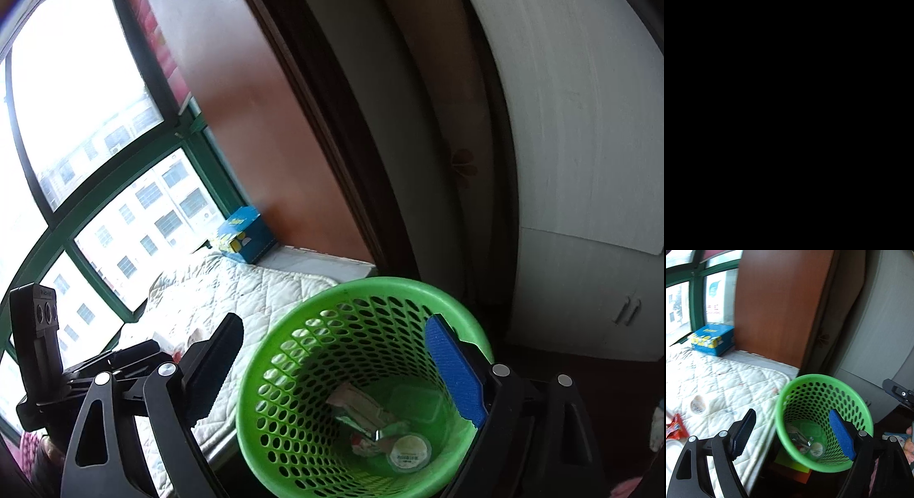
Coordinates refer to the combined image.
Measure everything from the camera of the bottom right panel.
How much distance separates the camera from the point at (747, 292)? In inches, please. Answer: 12.2 inches
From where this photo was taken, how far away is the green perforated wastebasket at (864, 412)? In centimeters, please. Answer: 28.2 centimeters
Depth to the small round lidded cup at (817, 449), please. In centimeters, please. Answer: 36.8 centimeters
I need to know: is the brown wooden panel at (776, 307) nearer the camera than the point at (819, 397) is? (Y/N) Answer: Y
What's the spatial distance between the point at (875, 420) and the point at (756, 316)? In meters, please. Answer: 1.275 meters
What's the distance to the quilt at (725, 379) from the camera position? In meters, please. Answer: 0.343 meters
